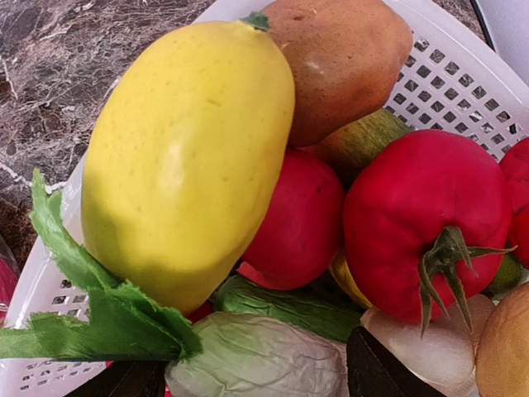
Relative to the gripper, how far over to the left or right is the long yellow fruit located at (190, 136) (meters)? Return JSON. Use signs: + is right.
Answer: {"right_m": -0.013}
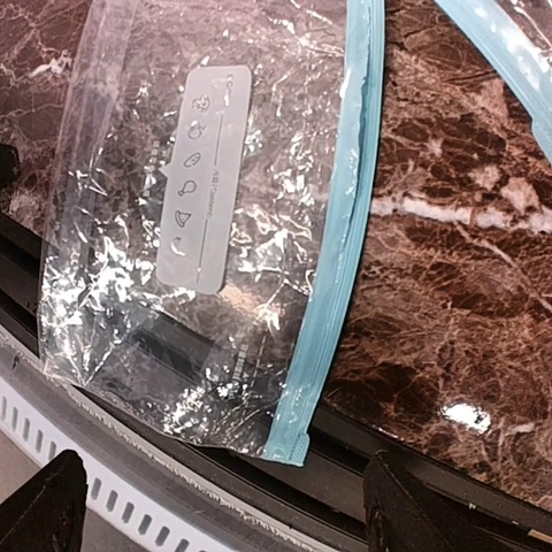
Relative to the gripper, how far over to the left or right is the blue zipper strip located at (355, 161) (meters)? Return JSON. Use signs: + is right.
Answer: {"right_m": 0.042}
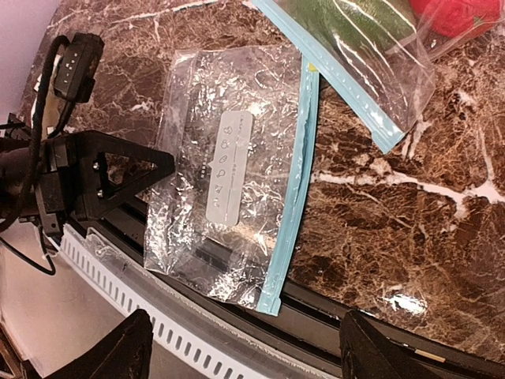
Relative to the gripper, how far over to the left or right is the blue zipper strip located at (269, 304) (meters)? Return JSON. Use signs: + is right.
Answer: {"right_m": 0.017}
